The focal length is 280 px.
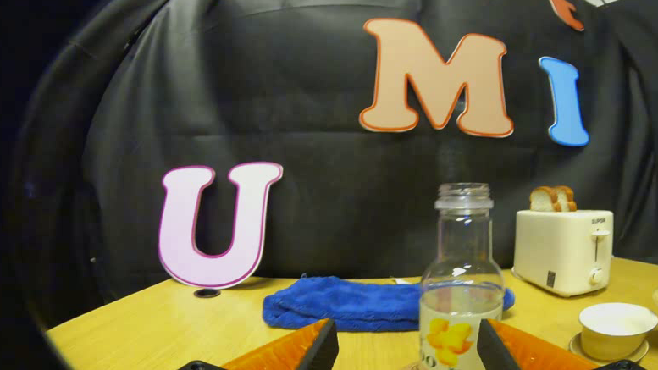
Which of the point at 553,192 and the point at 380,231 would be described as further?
the point at 380,231

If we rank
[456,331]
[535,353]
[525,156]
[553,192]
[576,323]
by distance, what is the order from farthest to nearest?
[525,156] > [553,192] > [576,323] > [456,331] > [535,353]

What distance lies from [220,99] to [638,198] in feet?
4.344

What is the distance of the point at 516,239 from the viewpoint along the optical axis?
0.498 m

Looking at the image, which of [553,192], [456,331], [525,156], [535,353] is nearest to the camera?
[535,353]

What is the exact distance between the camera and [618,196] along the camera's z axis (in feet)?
1.635

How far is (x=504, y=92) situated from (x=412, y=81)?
24.9cm

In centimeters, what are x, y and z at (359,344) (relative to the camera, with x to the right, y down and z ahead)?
(2.3, 21.4, 27.2)

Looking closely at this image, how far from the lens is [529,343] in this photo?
75mm

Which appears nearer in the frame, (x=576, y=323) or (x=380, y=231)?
(x=576, y=323)

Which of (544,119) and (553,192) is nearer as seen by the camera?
(553,192)

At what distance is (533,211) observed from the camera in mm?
455

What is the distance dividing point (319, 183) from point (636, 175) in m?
1.017

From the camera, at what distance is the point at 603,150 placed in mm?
503

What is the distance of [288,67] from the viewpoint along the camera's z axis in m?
0.582

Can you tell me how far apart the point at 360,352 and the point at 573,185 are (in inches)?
28.72

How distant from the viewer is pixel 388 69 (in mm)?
560

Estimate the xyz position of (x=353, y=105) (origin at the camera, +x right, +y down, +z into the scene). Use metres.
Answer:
(0.046, -0.198, 0.573)

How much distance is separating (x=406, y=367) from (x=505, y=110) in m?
0.652

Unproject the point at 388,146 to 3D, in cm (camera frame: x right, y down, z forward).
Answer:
(12.4, -9.4, 56.7)

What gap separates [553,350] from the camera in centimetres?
6.3

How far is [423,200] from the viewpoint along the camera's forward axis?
555mm

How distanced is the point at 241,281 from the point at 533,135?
81.9 centimetres
